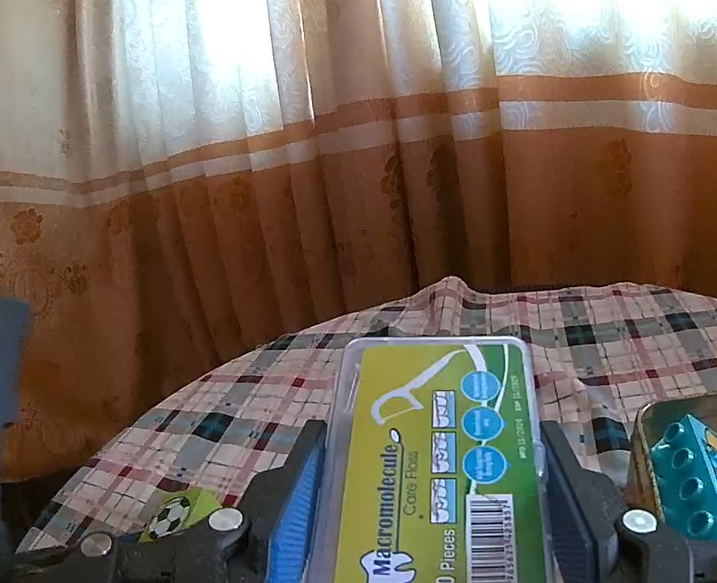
Question: quick q: pixel (656, 205) farther from cam than pixel (331, 6)? Yes or no?
Answer: No.

Question: quick q: the teal block at pixel (708, 486) farther from cam than pixel (239, 193)? Yes or no?
Answer: No.

Question: quick q: the football block at pixel (174, 513) farther from cam than pixel (690, 208)? Yes or no?
Answer: No.

Question: quick q: pixel (585, 66) farther from cam than pixel (379, 350)? Yes or no?
Answer: Yes.

Question: Any idea how far pixel (526, 472) is from the football block at pixel (174, 513) (inches)? Reply in plain English.
Answer: roughly 6.3in

